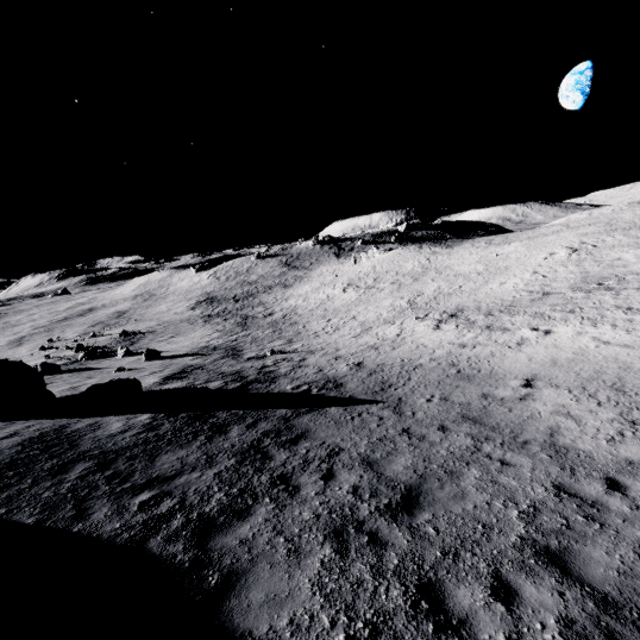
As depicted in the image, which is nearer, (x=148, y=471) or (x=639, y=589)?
(x=639, y=589)

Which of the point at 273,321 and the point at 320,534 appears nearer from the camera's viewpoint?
the point at 320,534

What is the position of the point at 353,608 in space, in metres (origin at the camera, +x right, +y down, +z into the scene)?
(0.46, 3.94, 5.32)

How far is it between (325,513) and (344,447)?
2.94 metres

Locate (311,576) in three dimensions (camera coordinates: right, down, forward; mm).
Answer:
(-142, 3912, 5906)

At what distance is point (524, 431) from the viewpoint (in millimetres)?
10648

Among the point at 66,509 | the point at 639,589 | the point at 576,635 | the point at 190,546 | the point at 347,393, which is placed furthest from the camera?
the point at 347,393

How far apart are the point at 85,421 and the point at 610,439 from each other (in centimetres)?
1606

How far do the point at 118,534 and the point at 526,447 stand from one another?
9280 mm

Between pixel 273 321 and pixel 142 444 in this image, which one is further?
pixel 273 321

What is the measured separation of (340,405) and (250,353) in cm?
1581

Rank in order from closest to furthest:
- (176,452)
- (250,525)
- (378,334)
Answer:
(250,525) → (176,452) → (378,334)

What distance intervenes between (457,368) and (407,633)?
1340 cm

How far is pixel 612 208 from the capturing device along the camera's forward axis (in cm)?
6338

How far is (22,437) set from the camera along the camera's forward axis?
12.0 meters

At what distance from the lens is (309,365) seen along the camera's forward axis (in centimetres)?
2119

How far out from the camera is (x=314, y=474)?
9006mm

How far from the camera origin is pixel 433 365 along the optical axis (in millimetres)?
18045

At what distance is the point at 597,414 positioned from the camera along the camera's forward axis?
36.1 feet

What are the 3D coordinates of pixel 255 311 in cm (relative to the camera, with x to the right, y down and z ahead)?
(-1037, -141, 6039)

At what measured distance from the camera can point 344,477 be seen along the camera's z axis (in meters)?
8.79

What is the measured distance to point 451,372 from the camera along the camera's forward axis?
54.6ft

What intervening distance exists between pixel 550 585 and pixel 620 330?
16503 millimetres
